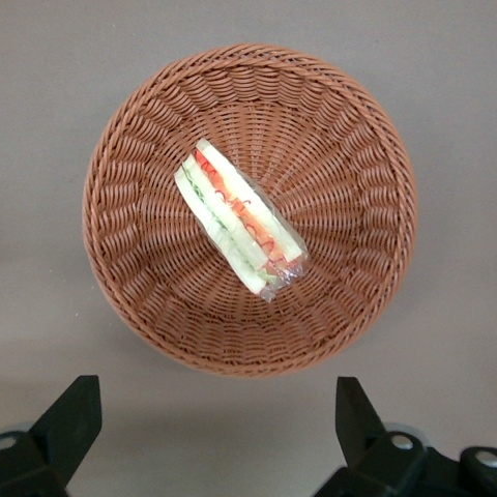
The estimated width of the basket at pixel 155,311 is 28.7 centimetres.
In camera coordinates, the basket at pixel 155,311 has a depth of 38.8 centimetres.
